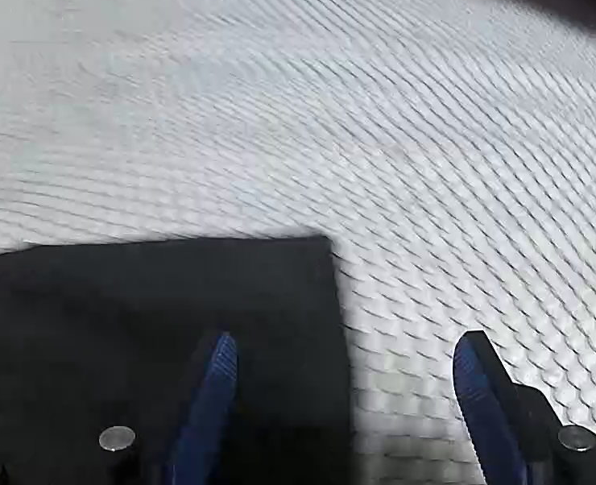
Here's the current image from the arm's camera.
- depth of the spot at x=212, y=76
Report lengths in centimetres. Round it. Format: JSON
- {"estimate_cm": 29}
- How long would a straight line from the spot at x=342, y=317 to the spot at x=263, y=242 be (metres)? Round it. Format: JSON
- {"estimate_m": 0.04}
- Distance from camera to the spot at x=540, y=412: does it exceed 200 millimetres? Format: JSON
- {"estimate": false}
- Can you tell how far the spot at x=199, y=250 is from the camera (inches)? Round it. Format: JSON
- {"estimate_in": 7}
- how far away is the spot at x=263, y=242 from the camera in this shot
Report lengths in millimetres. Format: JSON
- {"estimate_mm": 196}
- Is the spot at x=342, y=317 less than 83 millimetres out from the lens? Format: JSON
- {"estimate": false}
